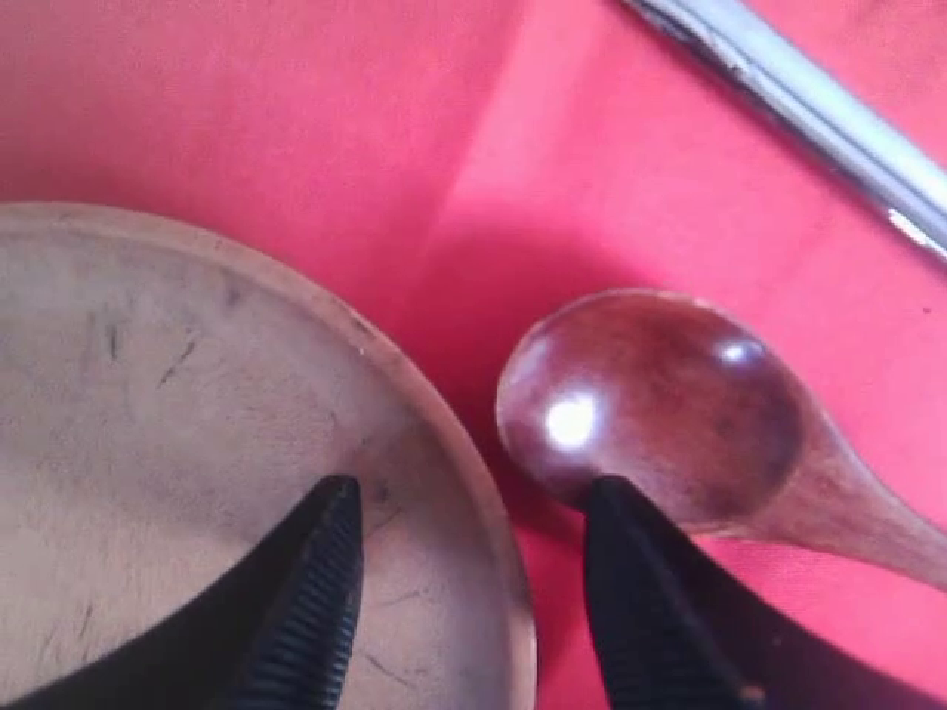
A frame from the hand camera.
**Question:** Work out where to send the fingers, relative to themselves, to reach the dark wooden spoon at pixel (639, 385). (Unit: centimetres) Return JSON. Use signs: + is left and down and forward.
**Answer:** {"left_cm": -2.6, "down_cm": -2.3, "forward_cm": 0.6}

